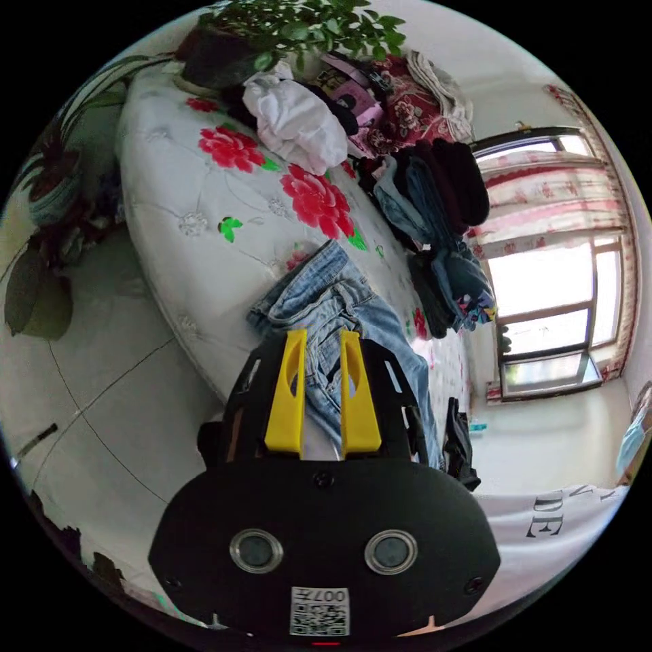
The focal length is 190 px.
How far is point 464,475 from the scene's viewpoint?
0.722m

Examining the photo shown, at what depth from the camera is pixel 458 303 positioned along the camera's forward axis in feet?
2.162

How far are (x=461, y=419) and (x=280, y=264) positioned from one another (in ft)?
4.796

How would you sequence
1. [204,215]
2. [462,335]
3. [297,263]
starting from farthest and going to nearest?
1. [462,335]
2. [297,263]
3. [204,215]

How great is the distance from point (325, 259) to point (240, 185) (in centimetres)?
18.5

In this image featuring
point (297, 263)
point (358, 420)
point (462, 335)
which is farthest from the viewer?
point (462, 335)

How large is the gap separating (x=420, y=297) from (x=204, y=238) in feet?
2.591

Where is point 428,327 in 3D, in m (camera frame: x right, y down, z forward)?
(0.445, -0.016, 0.798)

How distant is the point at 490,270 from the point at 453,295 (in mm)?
1789

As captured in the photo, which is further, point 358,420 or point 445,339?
point 445,339

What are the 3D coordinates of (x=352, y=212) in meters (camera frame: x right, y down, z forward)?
(0.061, -0.319, 0.458)

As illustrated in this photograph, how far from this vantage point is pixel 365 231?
493 mm

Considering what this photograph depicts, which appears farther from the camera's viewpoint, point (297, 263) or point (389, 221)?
point (389, 221)

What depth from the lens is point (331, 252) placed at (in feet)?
0.962

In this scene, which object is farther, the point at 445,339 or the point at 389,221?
the point at 445,339

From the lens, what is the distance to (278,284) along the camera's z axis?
0.248 meters

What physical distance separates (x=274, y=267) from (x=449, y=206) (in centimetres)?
62.9

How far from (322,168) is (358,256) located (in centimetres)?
22.6

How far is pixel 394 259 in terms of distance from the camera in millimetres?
621

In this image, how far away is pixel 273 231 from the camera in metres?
0.268

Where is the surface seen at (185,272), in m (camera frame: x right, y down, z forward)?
(-0.166, -0.066, 0.177)

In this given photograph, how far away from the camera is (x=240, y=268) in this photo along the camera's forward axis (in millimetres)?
220

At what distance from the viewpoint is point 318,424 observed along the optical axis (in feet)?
0.837
